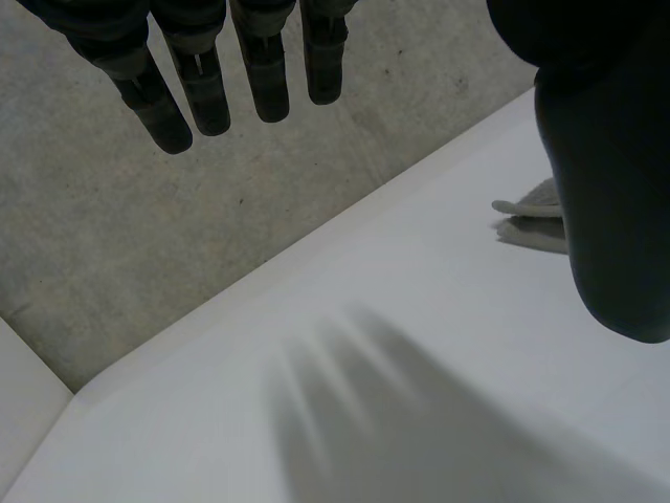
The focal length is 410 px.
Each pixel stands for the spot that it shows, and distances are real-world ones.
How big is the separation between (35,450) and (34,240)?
0.268 meters

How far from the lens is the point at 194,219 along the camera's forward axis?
2.001 ft

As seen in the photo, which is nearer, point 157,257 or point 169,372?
point 169,372

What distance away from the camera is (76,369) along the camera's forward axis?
1.951 ft

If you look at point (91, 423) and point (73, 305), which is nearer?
point (91, 423)

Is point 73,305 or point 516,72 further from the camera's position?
point 516,72

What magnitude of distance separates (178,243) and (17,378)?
0.257 metres

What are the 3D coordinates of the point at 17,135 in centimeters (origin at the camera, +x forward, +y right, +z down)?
(53.2, -41.7, -15.6)

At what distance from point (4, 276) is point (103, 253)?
125 millimetres

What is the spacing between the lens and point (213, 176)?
60.8 cm

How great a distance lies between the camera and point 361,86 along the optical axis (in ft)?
2.130

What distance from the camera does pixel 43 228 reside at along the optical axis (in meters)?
0.557

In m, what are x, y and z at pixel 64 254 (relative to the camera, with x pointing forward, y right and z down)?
(0.569, -0.380, -0.001)

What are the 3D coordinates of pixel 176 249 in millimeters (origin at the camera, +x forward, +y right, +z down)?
(610, -237, -7)

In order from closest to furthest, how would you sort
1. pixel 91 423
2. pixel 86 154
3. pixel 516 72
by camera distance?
1. pixel 91 423
2. pixel 86 154
3. pixel 516 72

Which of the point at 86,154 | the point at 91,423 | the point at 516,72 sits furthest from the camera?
the point at 516,72

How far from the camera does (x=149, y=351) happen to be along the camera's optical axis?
0.558m

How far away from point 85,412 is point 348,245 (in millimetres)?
367

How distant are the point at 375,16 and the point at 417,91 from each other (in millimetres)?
132

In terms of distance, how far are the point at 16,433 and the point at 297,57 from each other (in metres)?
0.603

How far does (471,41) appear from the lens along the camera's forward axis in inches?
27.11

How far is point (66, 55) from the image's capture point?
53.4 centimetres

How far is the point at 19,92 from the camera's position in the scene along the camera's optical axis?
52.6 cm
